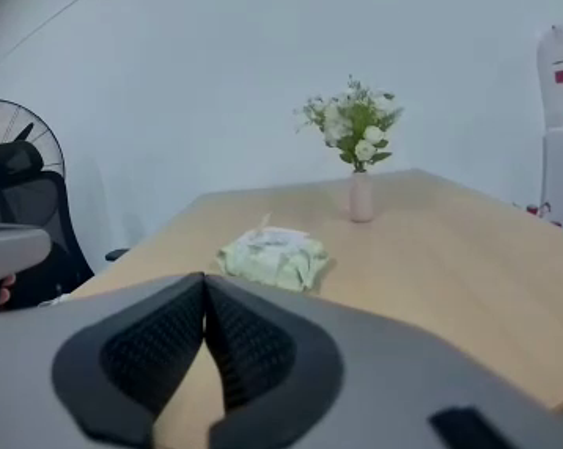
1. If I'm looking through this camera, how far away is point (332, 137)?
50.6 cm
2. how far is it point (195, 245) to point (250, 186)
57.3 cm
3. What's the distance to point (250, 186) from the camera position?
109.7 cm
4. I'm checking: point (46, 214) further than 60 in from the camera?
No
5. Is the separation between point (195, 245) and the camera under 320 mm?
No
